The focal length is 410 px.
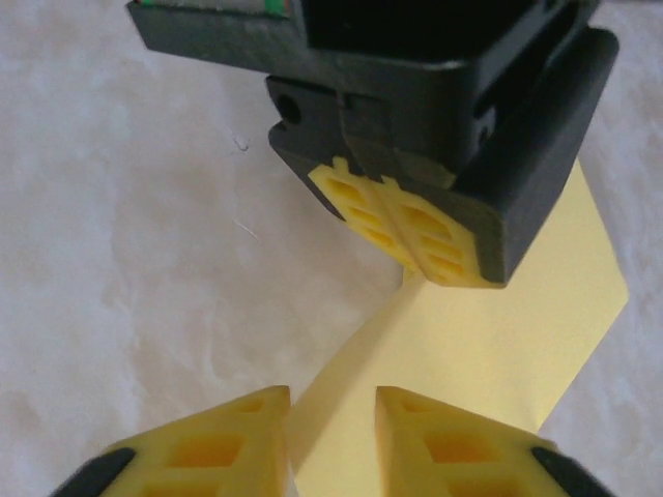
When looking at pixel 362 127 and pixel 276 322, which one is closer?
pixel 362 127

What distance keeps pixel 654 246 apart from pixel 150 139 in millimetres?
283

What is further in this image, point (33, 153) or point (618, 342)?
point (618, 342)

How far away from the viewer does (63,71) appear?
12.5cm

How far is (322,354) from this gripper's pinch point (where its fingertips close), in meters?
0.044

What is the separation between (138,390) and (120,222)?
1.93 inches

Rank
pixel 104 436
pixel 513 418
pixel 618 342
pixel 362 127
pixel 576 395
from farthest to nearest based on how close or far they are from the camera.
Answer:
pixel 618 342
pixel 576 395
pixel 513 418
pixel 104 436
pixel 362 127

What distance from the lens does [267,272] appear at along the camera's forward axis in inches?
5.37

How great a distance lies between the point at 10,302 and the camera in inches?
4.10

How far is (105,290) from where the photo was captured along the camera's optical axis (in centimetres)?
11.4

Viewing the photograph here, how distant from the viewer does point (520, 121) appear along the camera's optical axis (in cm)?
6.7

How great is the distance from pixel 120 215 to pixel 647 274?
27.4cm

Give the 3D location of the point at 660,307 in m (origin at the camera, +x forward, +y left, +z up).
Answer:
(0.232, -0.190, -0.031)

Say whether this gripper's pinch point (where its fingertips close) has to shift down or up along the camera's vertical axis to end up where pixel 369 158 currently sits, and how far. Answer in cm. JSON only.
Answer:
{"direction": "up", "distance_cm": 5.0}

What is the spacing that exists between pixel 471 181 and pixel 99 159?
0.111 metres

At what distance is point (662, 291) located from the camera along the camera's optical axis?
0.779 feet

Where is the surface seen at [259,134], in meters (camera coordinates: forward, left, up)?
(0.149, 0.026, 0.043)

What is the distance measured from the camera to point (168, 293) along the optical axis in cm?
12.1

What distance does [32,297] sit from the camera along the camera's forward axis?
107 millimetres

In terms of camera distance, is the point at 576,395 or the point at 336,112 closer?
the point at 336,112

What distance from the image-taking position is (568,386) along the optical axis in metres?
0.177

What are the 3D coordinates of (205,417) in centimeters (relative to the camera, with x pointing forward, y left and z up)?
(7.4, 2.3, -3.0)

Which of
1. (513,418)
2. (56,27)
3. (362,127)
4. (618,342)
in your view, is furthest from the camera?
(618,342)

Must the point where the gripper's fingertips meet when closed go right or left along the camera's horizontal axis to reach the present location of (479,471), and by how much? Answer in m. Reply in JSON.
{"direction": "right", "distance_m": 0.021}

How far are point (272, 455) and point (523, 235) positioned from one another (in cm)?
6.1

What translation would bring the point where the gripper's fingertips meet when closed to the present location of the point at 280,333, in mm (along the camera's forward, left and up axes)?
(40, 17, 9)

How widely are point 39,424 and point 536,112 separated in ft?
0.427
